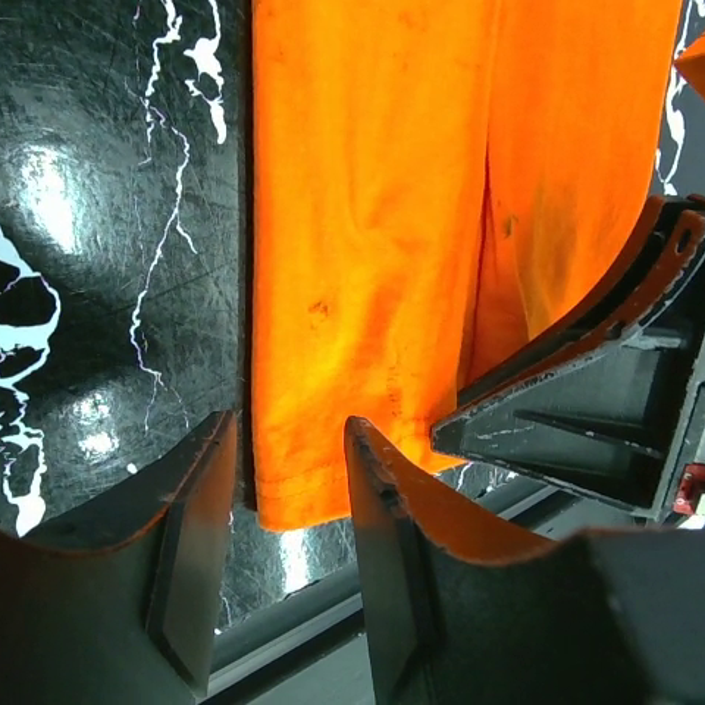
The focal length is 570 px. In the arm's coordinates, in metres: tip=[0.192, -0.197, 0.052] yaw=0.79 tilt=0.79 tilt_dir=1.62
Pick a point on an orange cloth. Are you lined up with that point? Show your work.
Orange cloth: pixel (457, 150)
Spot straight below the gripper: (214, 383)
Gap right in the picture: about 0.096 m
Gap up in the picture: about 0.072 m
Picture right, in the arm's axes = (cos(yaw), sin(yaw)) = (cos(0.79), sin(0.79)) = (0.704, 0.710)
Picture up, in the arm's axes = (-sin(yaw), cos(yaw)) = (-0.710, 0.704)
Move = gap right * picture right + gap up * picture up = 0.096 * (0.704, 0.710) + 0.072 * (-0.710, 0.704) = (0.016, 0.119) m
Goal = tip + move = (0.192, -0.197) + (0.016, 0.119) = (0.208, -0.078) m
Length of the move = sqrt(0.016^2 + 0.119^2) = 0.120 m
Lined up (within 0.02 m)? 0.120 >= 0.02, so no
